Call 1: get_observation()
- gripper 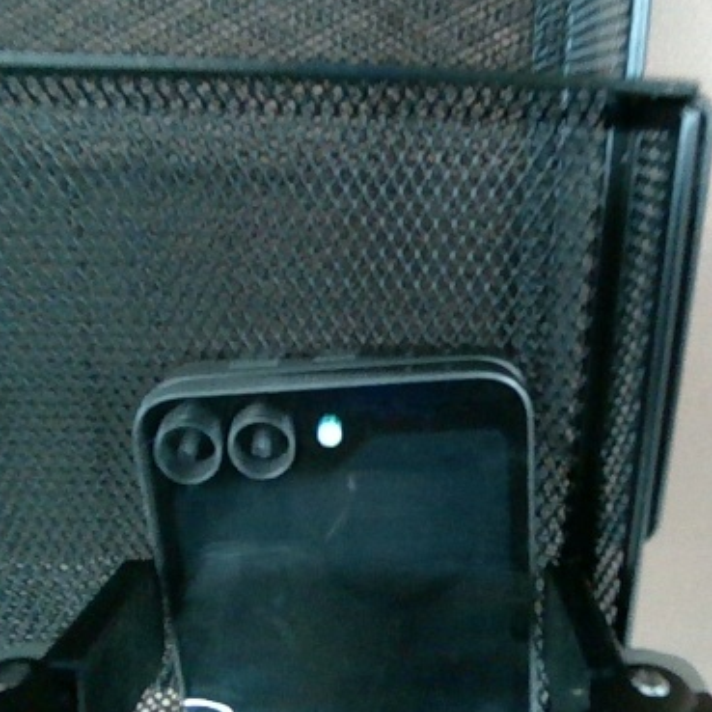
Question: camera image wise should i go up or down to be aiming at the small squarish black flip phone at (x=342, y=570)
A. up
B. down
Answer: A

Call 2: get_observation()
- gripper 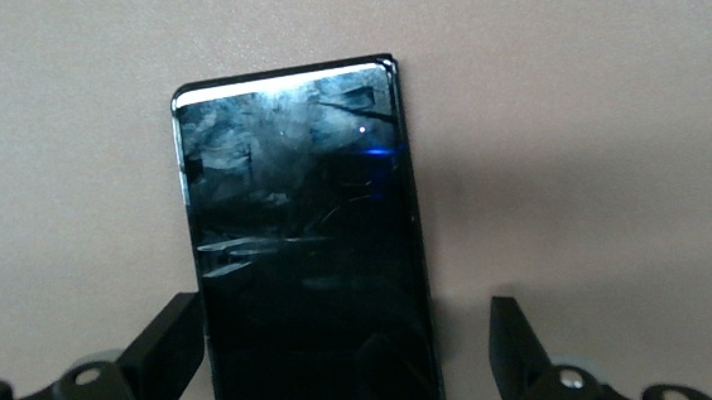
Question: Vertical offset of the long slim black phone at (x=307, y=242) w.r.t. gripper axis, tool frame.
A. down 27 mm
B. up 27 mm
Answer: B

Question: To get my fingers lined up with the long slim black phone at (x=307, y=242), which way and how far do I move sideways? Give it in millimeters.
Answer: left 13 mm

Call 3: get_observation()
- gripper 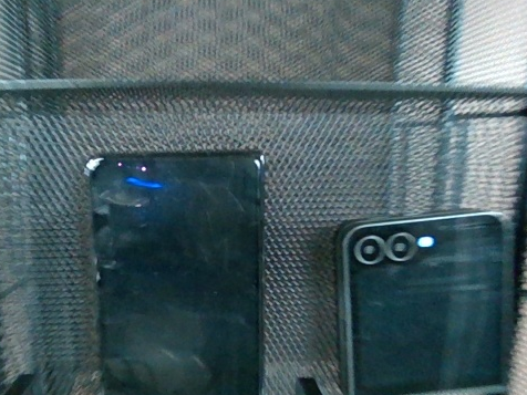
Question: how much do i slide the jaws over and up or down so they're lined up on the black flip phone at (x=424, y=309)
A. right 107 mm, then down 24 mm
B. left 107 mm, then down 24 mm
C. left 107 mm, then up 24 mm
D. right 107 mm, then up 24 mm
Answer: D

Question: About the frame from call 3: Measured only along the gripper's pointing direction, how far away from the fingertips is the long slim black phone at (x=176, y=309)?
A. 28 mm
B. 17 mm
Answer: B

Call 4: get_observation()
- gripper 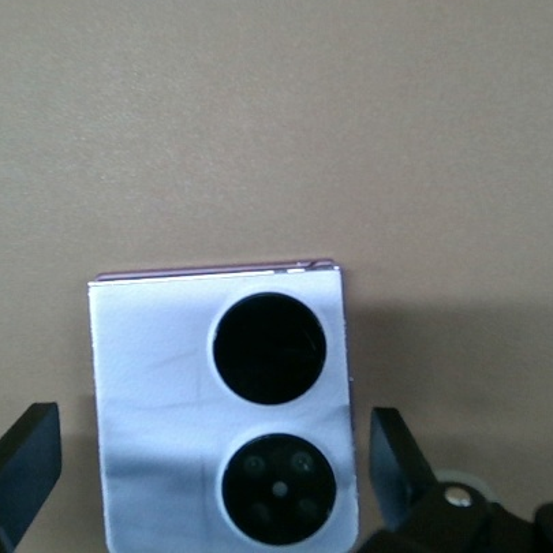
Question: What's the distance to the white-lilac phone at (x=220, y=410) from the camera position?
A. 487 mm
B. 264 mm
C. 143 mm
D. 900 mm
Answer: C

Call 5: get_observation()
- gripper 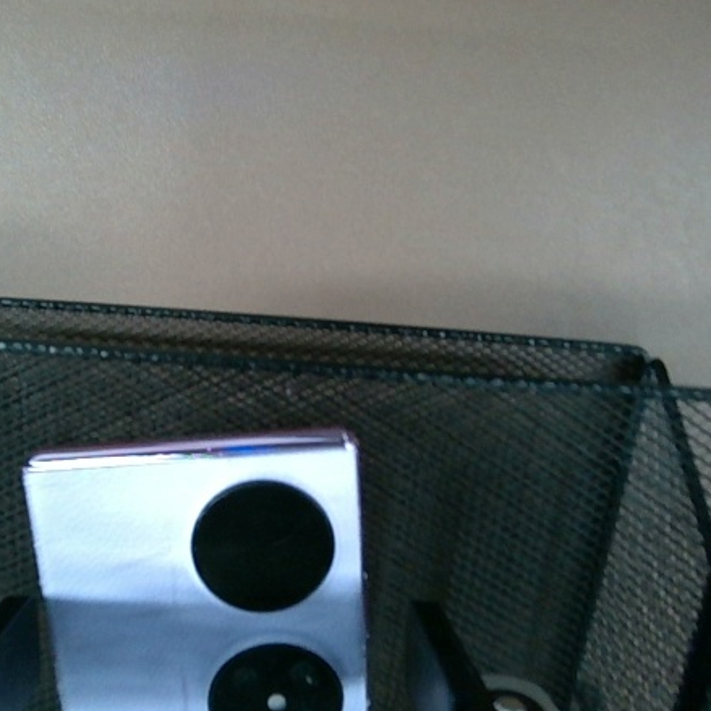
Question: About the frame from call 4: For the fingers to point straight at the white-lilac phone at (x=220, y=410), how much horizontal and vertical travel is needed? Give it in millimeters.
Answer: right 1 mm, then up 13 mm

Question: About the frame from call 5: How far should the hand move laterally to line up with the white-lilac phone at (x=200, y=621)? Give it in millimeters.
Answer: left 5 mm

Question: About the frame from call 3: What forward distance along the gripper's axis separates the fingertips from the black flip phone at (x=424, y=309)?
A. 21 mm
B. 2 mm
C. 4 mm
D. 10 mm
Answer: A

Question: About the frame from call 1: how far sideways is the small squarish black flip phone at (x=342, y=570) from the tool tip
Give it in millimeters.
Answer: left 2 mm

